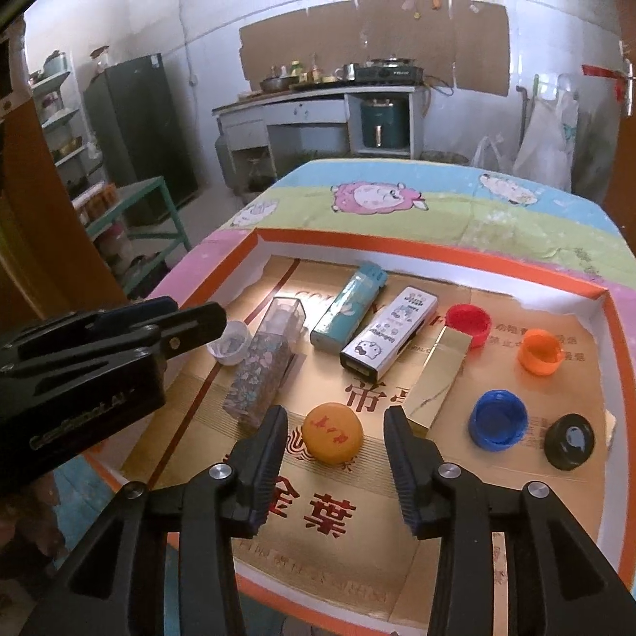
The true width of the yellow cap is 3 centimetres.
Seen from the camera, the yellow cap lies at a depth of 14 centimetres.
